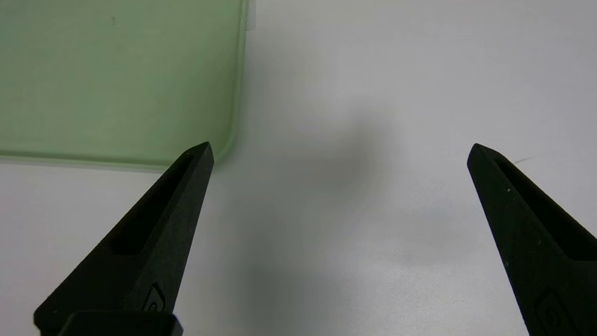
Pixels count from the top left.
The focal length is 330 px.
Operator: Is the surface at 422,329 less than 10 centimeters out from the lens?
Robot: no
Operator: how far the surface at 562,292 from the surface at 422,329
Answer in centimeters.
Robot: 18.1
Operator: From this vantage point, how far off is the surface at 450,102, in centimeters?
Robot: 23.2
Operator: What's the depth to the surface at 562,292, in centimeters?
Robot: 6.7
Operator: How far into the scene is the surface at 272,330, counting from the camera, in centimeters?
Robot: 23.6
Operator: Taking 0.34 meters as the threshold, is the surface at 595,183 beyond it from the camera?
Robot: no
